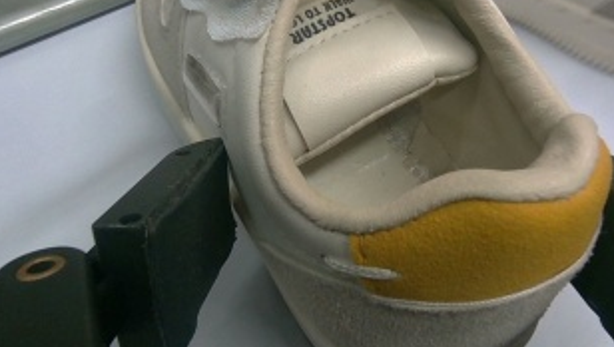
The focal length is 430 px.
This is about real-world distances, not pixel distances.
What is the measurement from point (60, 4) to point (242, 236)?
0.371ft

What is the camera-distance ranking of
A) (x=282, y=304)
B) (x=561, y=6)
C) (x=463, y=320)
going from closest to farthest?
(x=463, y=320) < (x=282, y=304) < (x=561, y=6)

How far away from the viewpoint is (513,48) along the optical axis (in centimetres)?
8.4

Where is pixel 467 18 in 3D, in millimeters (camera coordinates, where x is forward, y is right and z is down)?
(90, 35, -34)

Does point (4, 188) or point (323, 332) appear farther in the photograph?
point (4, 188)

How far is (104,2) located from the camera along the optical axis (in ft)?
0.530

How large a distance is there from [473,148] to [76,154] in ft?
0.364

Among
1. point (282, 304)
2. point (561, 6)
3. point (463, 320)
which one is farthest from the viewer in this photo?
point (561, 6)

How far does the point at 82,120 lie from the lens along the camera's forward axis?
5.47 inches

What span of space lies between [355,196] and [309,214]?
0.116ft

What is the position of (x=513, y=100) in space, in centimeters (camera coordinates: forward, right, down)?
(8.4, 4.2, -1.5)

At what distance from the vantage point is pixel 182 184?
0.074 metres

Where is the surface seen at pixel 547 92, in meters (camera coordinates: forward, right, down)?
(0.078, 0.046, -0.015)

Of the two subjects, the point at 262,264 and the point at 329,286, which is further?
the point at 262,264

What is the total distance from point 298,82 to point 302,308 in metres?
0.045

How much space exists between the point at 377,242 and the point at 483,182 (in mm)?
18

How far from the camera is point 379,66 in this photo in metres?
0.090

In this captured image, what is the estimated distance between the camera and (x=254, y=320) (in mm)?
111

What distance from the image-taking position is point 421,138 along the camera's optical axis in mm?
104

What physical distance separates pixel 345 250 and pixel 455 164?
47mm

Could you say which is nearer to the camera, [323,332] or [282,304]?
[323,332]

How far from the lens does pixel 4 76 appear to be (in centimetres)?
14.6

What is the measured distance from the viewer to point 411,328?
0.228 ft
